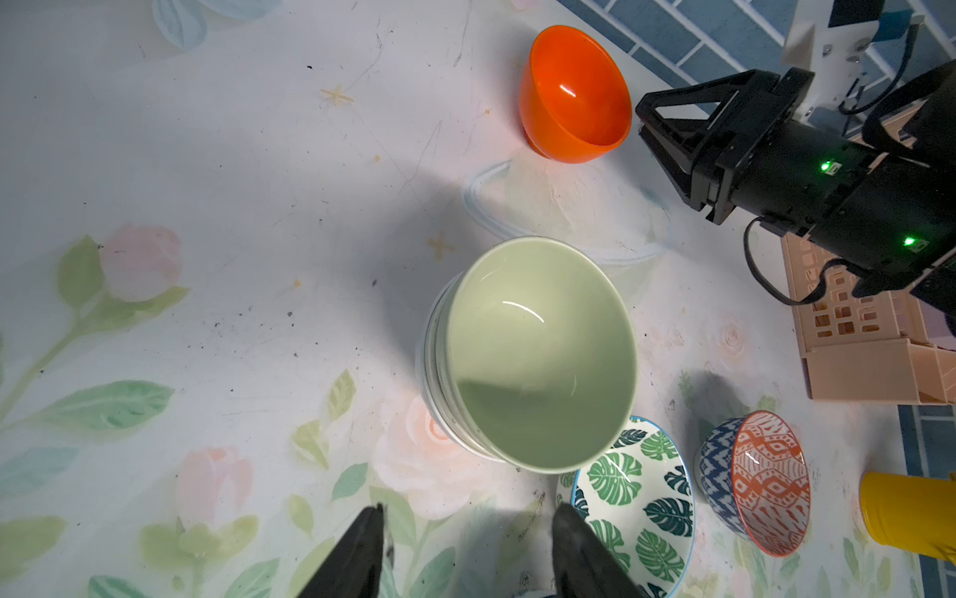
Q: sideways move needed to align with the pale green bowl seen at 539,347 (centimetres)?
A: Right by 4.9 cm.
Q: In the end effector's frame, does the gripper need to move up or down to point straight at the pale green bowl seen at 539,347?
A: Down.
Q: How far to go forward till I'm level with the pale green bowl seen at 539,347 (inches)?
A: 5.2 in.
